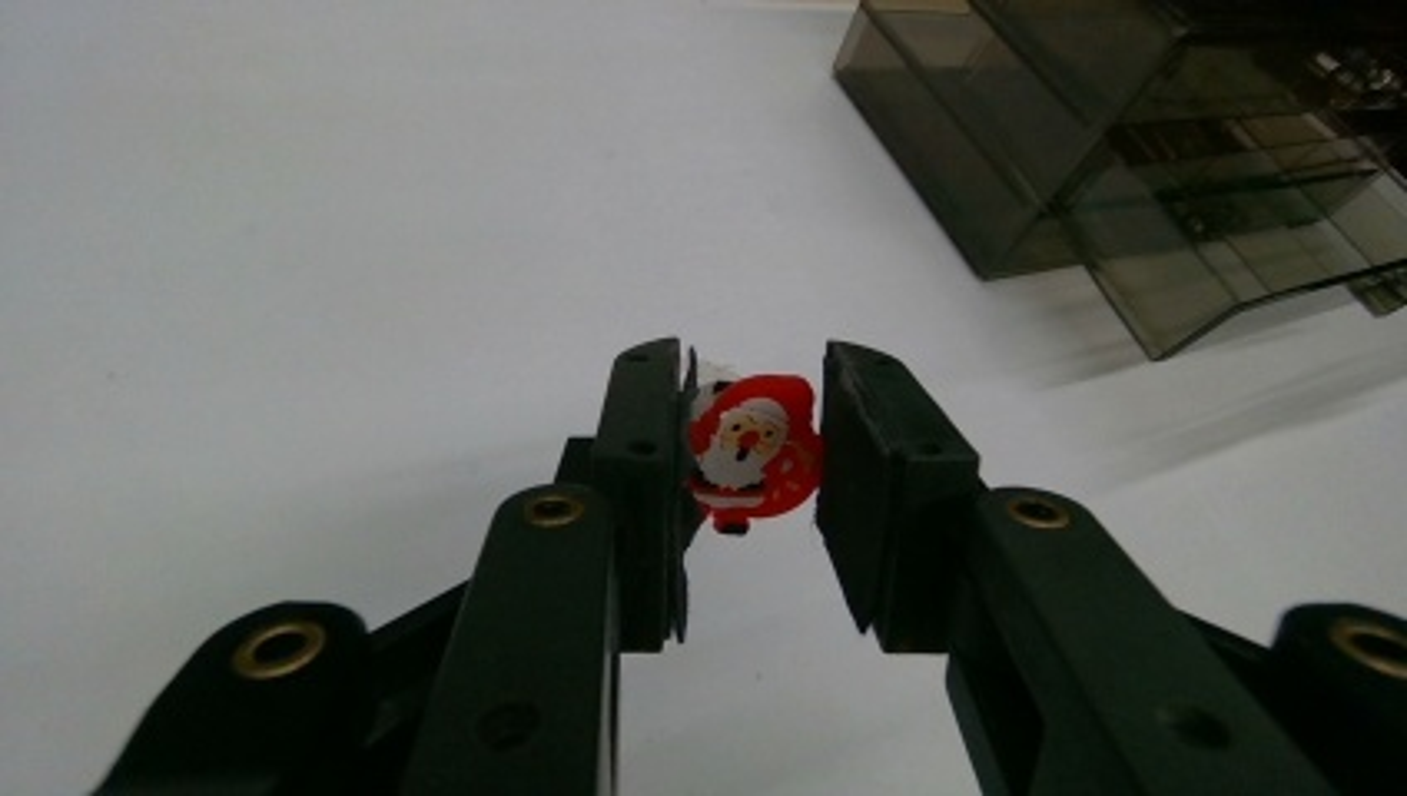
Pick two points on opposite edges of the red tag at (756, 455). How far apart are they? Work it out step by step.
Physical size ≈ 2.0 cm
Edge pixels: (756, 376), (756, 515)
Apparent size = 515 - 376 = 139 px
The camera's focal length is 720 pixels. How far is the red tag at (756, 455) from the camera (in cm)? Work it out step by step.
Depth = focal length * physical size / apparent size = 720 * 2.0 / 139 = 10.4 cm
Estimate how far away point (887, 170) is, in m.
0.306
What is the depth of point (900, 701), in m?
0.180
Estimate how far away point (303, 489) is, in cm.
17.3
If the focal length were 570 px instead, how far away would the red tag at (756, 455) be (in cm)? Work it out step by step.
Depth = focal length * physical size / apparent size = 570 * 2.0 / 139 = 8.2 cm
